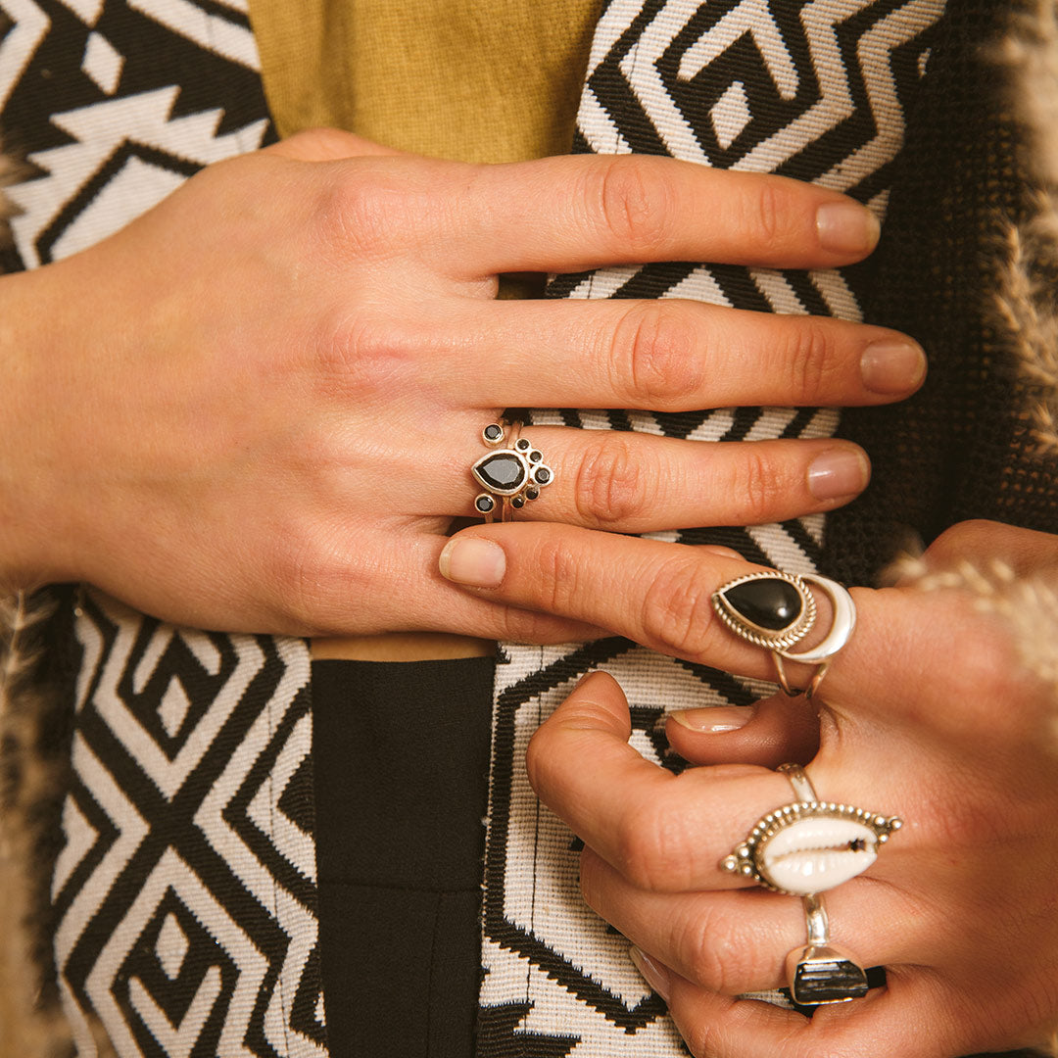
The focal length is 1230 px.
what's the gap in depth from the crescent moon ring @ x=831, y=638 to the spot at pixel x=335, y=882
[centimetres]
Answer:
5.4 cm
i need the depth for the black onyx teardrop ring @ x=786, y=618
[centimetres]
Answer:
19.8 cm
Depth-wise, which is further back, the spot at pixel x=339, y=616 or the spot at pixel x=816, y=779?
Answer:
The spot at pixel x=339, y=616
